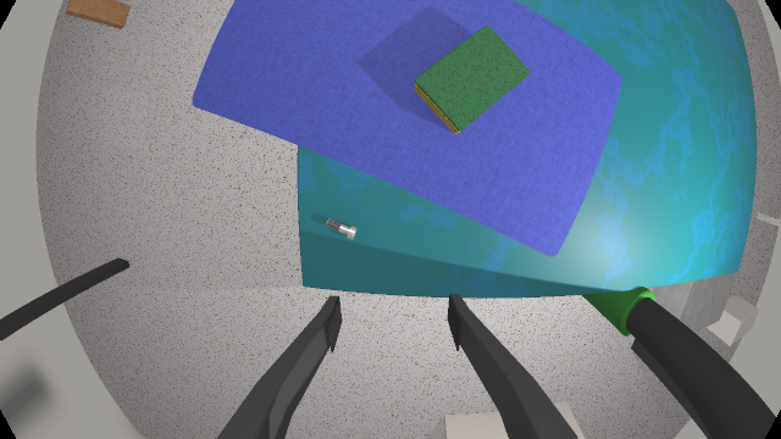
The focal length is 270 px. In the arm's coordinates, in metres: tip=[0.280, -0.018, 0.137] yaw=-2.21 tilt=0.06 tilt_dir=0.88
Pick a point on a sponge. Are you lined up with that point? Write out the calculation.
Sponge: at (470, 79)
Going straight down, the gripper lands at: (402, 233)
Error right in the image ≈ 0.071 m
Error up in the image ≈ 0.168 m
Image right, in the arm's axes = (cos(yaw), sin(yaw)) = (cos(-2.21), sin(-2.21)) = (-0.597, -0.803)
Image up, in the arm's axes = (-sin(yaw), cos(yaw)) = (0.803, -0.597)
Move = error right * image right + error up * image up = 0.071 * (-0.597, -0.803) + 0.168 * (0.803, -0.597) = (0.093, -0.157) m
Target = tip + move = (0.280, -0.018) + (0.093, -0.157) = (0.373, -0.175) m
Length of the move = sqrt(0.093^2 + (-0.157)^2) = 0.182 m
Lined up (within 0.02 m)? 0.182 >= 0.02, so no
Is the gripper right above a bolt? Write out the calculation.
Bolt: at (342, 228)
Going straight down, the gripper lands at: (402, 233)
Error right in the image ≈ -0.068 m
Error up in the image ≈ 0.009 m
Image right, in the arm's axes = (cos(yaw), sin(yaw)) = (cos(-2.21), sin(-2.21)) = (-0.597, -0.803)
Image up, in the arm's axes = (-sin(yaw), cos(yaw)) = (0.803, -0.597)
Move = error right * image right + error up * image up = -0.068 * (-0.597, -0.803) + 0.009 * (0.803, -0.597) = (0.048, 0.049) m
Target = tip + move = (0.280, -0.018) + (0.048, 0.049) = (0.328, 0.031) m
Length of the move = sqrt(0.048^2 + 0.049^2) = 0.069 m
Lined up (within 0.02 m)? 0.069 >= 0.02, so no
